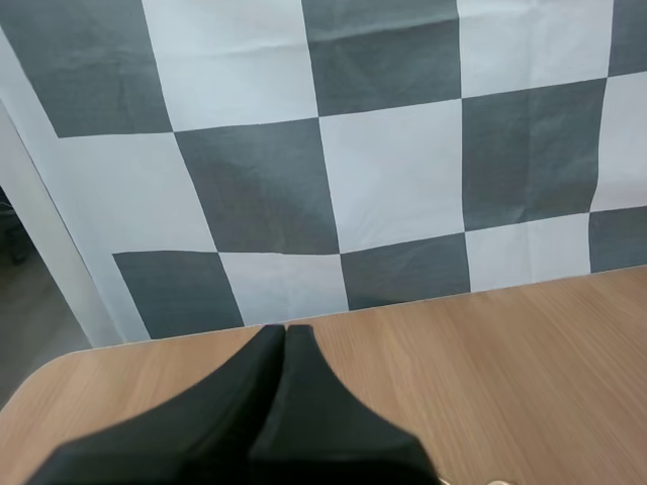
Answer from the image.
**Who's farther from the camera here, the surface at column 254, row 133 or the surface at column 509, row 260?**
the surface at column 509, row 260

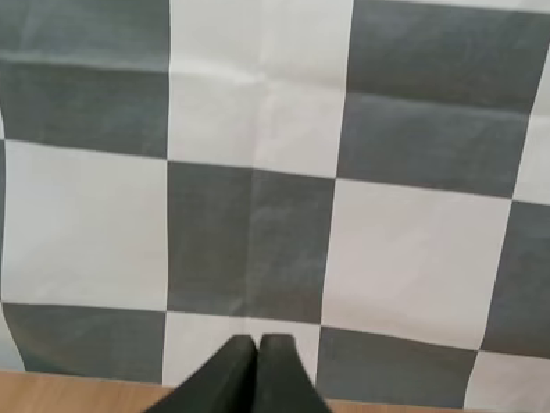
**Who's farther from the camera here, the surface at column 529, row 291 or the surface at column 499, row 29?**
the surface at column 529, row 291

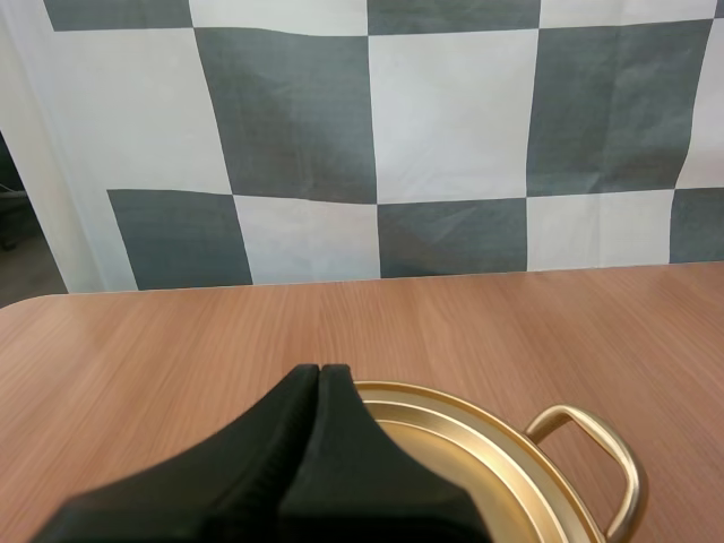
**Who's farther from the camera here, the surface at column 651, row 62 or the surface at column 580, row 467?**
the surface at column 651, row 62

